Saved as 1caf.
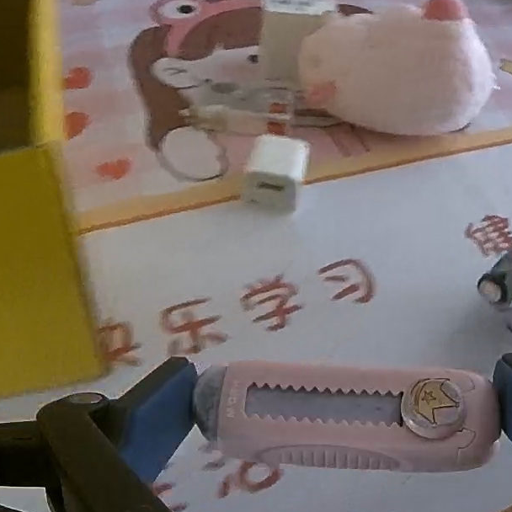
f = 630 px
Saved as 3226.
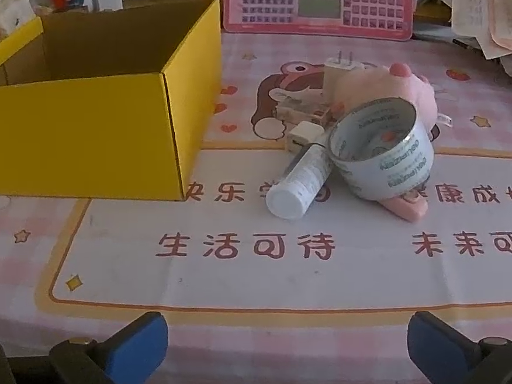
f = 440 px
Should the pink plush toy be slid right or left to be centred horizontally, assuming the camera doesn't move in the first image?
left
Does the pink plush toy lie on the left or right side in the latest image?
right
